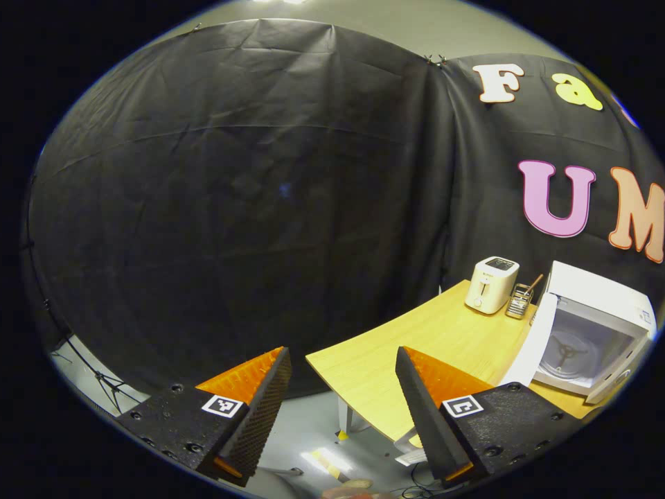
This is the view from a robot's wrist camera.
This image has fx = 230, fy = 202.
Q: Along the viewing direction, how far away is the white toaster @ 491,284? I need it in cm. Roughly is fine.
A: It's about 52 centimeters away.
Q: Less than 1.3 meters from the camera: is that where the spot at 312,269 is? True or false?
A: True
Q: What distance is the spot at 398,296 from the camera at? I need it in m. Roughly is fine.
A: Roughly 0.88 meters.
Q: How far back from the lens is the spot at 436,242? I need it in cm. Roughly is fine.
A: Maybe 88 centimeters.
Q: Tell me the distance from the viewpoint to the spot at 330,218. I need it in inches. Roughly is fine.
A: Roughly 24 inches.
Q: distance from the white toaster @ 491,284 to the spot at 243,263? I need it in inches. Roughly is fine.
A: Roughly 27 inches in a straight line.
